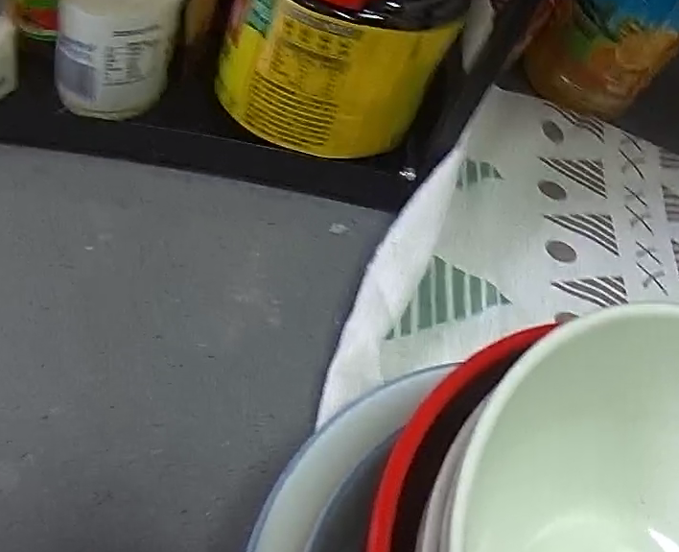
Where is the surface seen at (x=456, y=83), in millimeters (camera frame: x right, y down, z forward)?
(47, -84, 297)

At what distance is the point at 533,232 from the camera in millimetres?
366

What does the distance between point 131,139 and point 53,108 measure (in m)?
0.043

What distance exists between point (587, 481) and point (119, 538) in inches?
6.27

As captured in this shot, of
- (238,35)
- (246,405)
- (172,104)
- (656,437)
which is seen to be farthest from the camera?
(172,104)

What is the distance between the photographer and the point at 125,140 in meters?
0.316

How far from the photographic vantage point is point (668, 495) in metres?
0.188

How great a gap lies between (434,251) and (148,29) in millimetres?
169

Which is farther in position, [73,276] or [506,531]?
[73,276]

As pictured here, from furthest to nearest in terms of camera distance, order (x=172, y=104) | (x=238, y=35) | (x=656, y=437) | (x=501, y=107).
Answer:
1. (x=501, y=107)
2. (x=172, y=104)
3. (x=238, y=35)
4. (x=656, y=437)

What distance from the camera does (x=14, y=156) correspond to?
1.027 feet

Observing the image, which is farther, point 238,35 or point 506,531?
point 238,35

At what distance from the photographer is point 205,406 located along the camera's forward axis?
0.879 ft

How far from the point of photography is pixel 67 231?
29.6 centimetres

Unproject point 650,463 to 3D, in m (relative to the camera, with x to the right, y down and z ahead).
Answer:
(0.090, 0.052, 0.187)

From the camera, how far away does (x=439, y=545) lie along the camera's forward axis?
13.2 centimetres

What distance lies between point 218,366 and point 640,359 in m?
0.165

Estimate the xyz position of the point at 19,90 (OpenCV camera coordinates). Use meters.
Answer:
(-0.160, -0.097, 0.323)

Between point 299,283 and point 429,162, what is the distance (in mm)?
79

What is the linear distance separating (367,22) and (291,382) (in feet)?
0.474

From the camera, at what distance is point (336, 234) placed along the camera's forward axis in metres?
0.333

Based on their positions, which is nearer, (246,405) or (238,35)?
(246,405)

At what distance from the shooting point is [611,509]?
191mm
